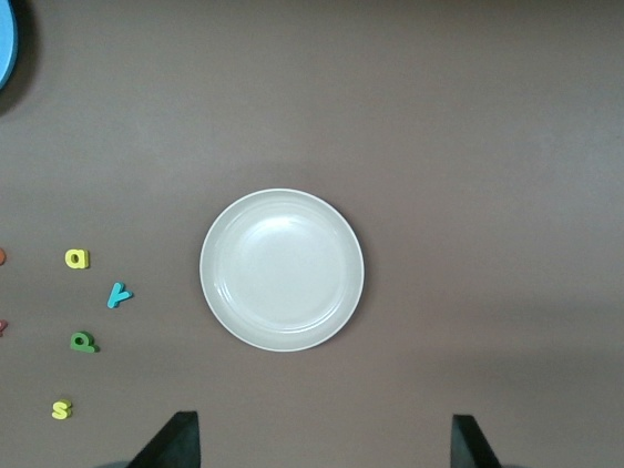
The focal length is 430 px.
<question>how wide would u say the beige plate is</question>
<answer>19.8cm</answer>
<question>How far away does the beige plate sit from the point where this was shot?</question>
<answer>53.3cm</answer>
